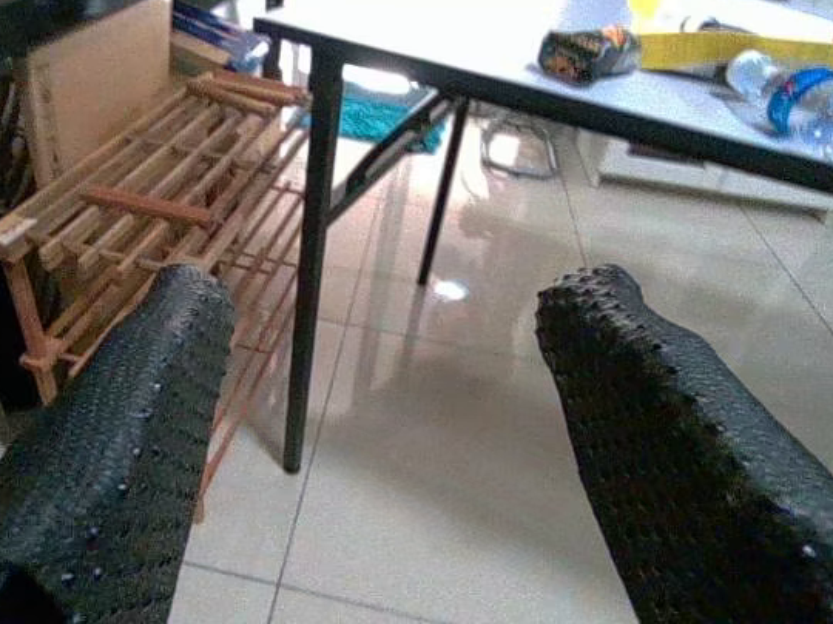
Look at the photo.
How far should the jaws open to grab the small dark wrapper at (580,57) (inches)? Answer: 1.6 inches wide.
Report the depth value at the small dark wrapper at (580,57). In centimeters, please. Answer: 49.2 centimeters or so.
